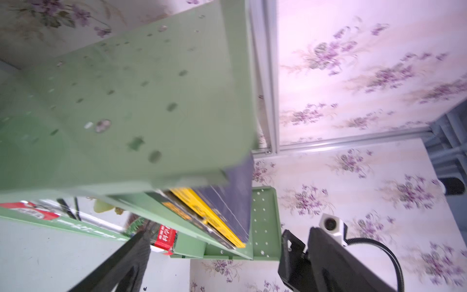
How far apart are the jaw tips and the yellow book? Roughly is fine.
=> The gap is 4 centimetres.
